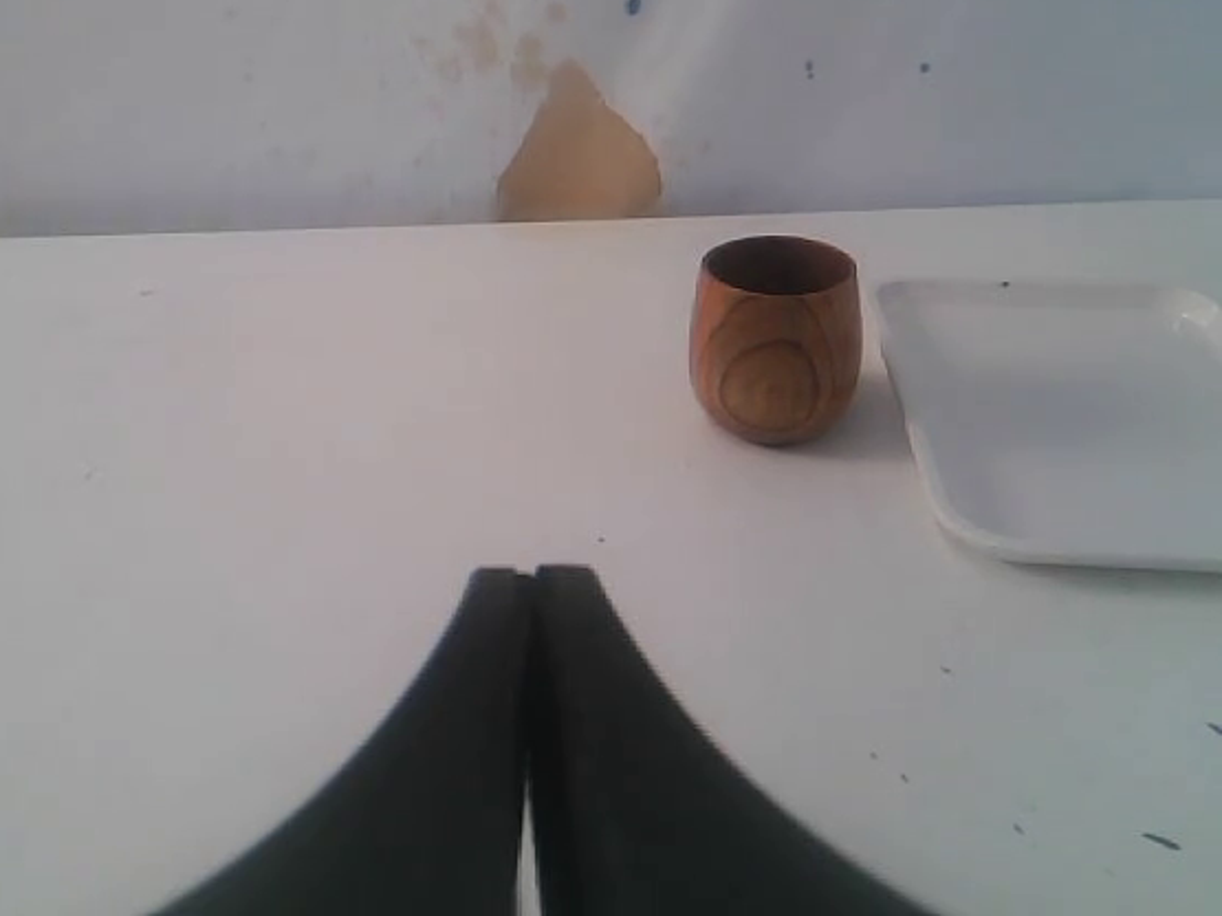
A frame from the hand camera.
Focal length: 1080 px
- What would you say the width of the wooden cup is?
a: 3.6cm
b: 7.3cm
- b
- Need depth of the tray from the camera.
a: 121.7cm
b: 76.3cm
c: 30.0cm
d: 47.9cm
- d
